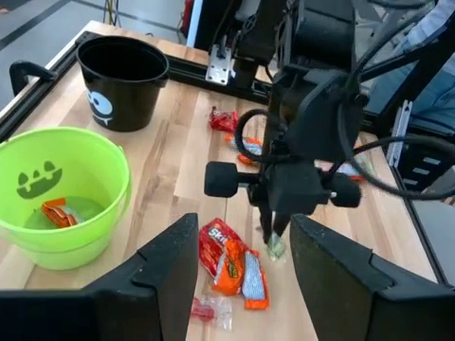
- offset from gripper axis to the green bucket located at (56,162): left 0.219 meters / down 0.066 meters
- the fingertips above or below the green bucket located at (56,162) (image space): below
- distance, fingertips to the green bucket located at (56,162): 0.359 meters
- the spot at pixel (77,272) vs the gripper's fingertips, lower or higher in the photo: lower
